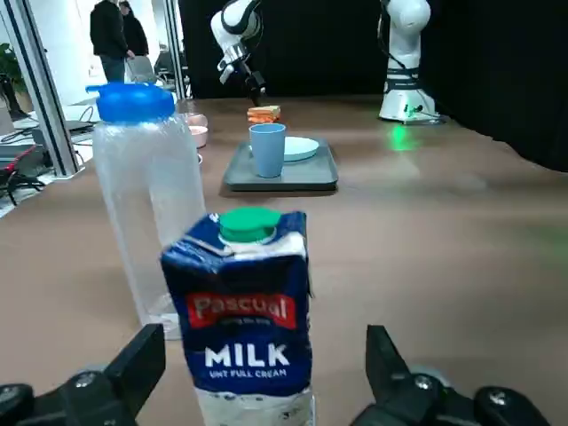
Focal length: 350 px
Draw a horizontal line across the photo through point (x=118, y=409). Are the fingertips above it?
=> Yes.
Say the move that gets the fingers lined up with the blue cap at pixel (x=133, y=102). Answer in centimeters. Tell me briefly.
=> Move 11.4 centimetres left and 12.6 centimetres up to align with the blue cap at pixel (x=133, y=102).
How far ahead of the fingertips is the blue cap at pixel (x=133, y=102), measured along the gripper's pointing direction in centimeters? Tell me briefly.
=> 12.8 centimetres ahead.
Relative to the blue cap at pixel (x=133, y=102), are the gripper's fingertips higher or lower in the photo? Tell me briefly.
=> The gripper's fingertips are lower in the photo.
